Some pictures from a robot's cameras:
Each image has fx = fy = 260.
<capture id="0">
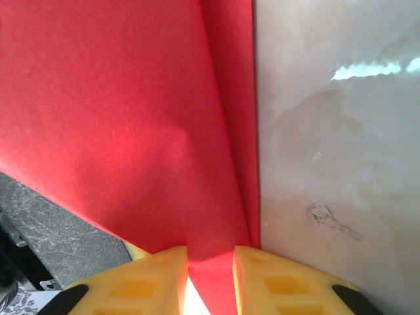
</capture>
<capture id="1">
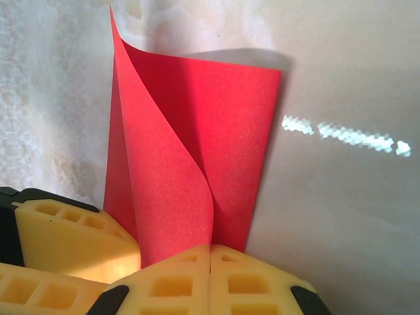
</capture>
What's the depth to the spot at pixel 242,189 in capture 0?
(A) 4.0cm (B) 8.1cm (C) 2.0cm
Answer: B
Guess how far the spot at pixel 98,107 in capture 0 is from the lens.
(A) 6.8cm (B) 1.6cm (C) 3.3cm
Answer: A
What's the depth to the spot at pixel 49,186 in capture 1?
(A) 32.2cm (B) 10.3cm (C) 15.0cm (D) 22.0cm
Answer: D
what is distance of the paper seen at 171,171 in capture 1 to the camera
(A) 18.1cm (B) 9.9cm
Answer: B
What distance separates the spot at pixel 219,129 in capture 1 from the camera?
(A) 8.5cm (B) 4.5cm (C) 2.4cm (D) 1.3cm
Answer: A
